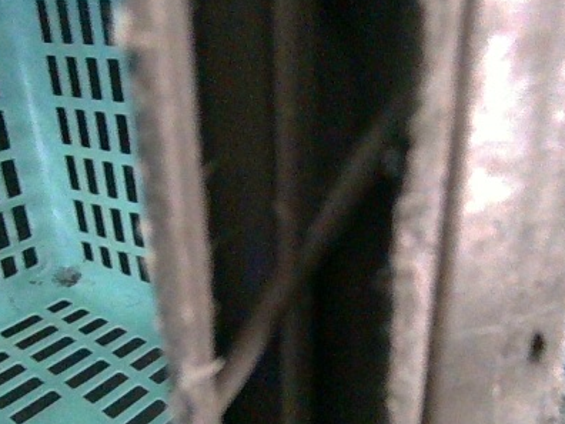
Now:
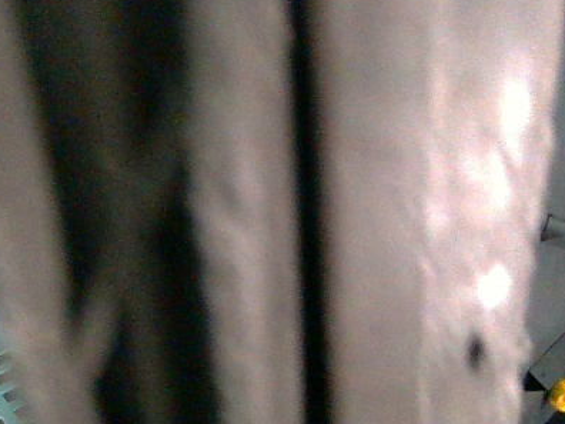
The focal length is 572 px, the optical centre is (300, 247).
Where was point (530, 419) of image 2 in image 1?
on the gripper
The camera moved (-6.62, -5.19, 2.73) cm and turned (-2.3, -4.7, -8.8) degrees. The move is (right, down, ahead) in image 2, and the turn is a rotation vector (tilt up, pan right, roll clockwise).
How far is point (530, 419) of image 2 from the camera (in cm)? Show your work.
In image 1: it moves with the camera, so can't triangulate
Depth by eye ≈ 7.9 cm
